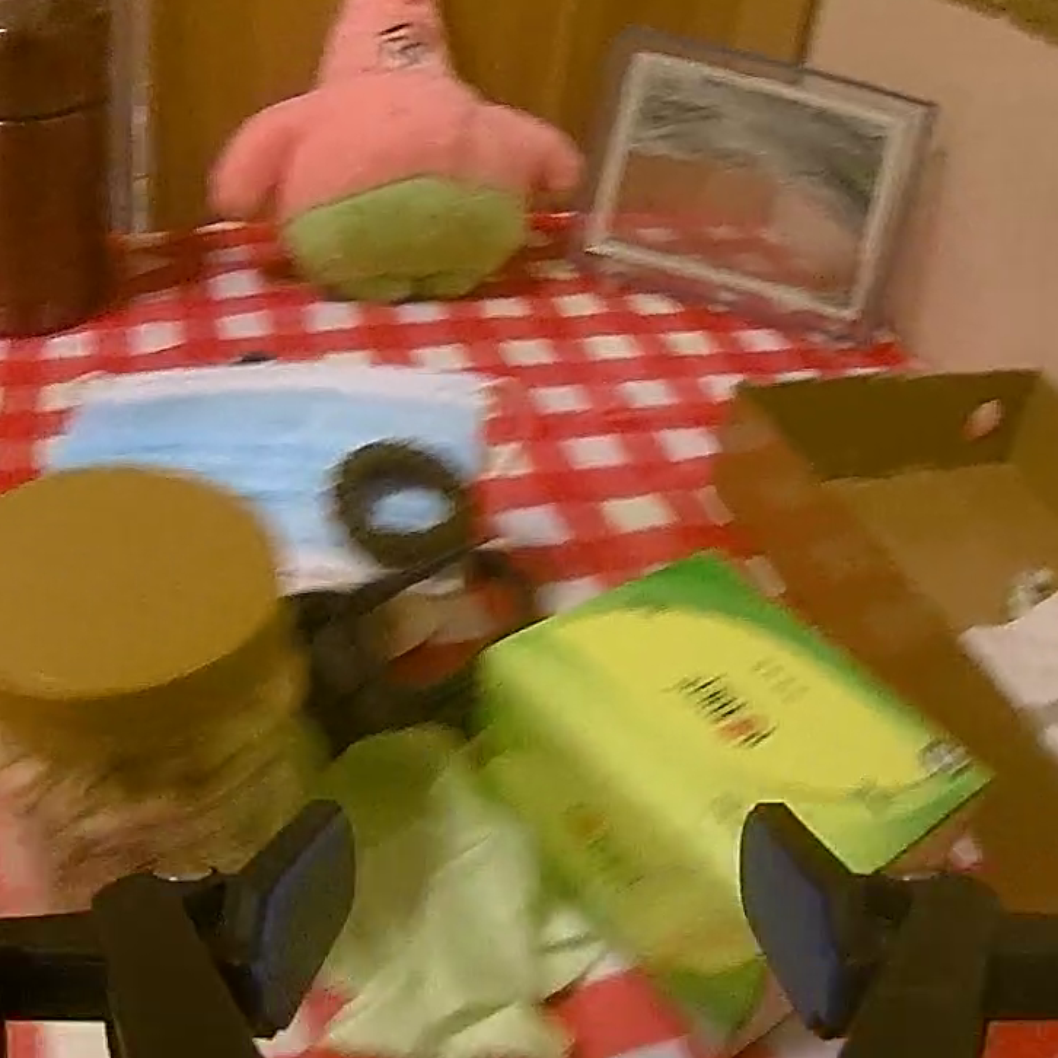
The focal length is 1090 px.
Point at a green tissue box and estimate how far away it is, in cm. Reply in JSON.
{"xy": [640, 719], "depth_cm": 30.2}
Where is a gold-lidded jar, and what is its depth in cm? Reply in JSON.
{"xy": [114, 627], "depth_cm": 23.7}
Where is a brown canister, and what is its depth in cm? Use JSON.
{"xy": [25, 67], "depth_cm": 50.4}
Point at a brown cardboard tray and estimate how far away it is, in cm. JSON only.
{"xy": [899, 502], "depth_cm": 55.4}
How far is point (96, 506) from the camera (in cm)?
26.9
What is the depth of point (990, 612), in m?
0.490
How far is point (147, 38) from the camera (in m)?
0.643
